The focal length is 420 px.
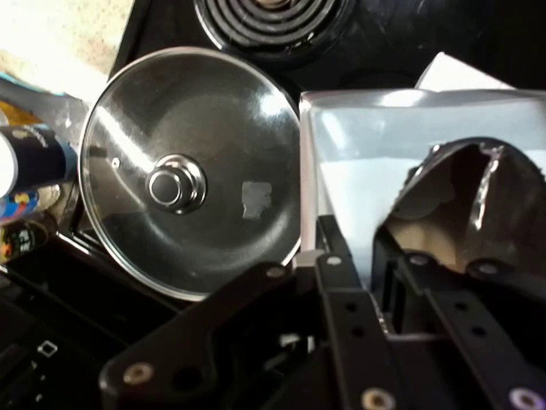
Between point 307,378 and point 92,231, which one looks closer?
point 307,378

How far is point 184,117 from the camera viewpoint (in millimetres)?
488

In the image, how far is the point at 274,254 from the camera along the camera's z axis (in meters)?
0.47

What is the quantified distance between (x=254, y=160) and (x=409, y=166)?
0.34 m

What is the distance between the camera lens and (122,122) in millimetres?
473

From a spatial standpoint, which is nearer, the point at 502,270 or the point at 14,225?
the point at 502,270

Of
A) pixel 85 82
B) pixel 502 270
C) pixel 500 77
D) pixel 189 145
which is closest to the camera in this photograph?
pixel 502 270

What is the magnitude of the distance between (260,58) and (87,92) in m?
0.27

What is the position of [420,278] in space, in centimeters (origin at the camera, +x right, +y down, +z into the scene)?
(4.1, 2.1, 11.7)

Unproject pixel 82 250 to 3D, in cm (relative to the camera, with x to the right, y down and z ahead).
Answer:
(-25.7, 6.2, 57.0)

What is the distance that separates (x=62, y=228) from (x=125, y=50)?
25.6 centimetres

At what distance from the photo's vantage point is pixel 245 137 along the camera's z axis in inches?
18.75

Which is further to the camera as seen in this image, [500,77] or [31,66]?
[31,66]

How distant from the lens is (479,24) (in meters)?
0.41

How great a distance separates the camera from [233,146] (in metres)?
0.49

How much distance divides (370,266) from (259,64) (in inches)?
14.79

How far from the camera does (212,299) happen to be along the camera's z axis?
0.354 feet

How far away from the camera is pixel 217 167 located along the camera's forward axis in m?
0.50

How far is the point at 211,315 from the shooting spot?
10.1cm

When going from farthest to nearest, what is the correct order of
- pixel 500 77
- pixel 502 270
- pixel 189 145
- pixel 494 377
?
pixel 189 145 > pixel 500 77 > pixel 502 270 > pixel 494 377

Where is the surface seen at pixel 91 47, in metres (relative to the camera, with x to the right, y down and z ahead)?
(-0.245, -0.213, 0.573)

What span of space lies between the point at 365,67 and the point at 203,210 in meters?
0.25

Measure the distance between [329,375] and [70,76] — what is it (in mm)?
624
